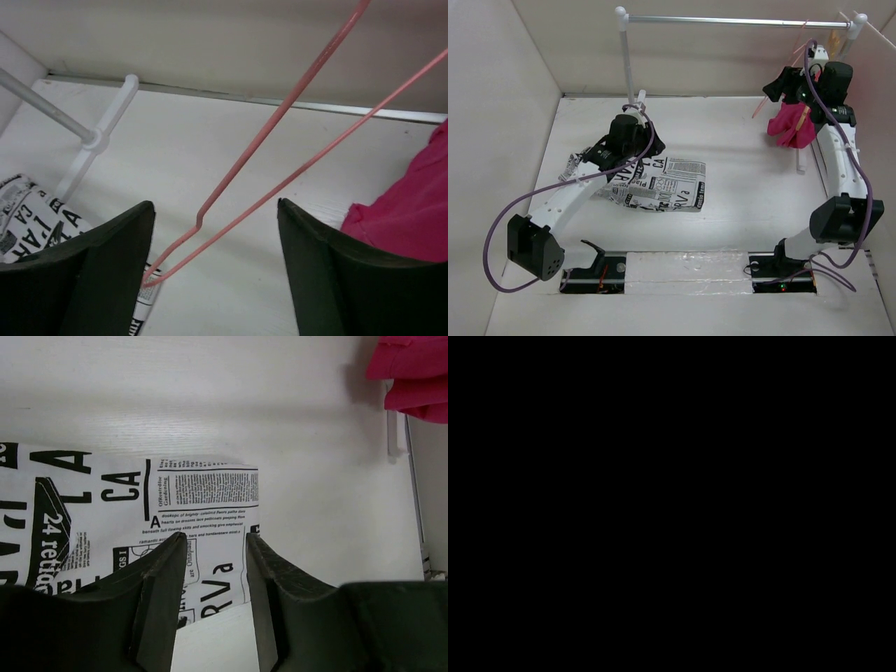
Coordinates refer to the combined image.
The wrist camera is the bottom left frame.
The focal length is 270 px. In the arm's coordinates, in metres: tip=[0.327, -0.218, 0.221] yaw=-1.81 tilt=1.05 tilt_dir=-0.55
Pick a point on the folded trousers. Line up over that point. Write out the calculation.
Folded trousers: at (189, 497)
Going straight down, the gripper lands at: (145, 534)
Gap right in the image ≈ 0.051 m
Gap up in the image ≈ 0.044 m
Image right, in the arm's axes = (cos(yaw), sin(yaw)) = (cos(-1.81), sin(-1.81)) = (-0.237, -0.972)
Image up, in the arm's axes = (-sin(yaw), cos(yaw)) = (0.972, -0.237)
Move = gap right × image right + gap up × image up = 0.051 × (-0.237, -0.972) + 0.044 × (0.972, -0.237) = (0.031, -0.060) m
Goal = tip + move = (0.327, -0.218) + (0.031, -0.060) = (0.358, -0.278) m
Distance to move = √(0.031² + (-0.060)²) = 0.068 m
Lined up before moving (within 0.02 m)? 0.068 ≥ 0.02, so no
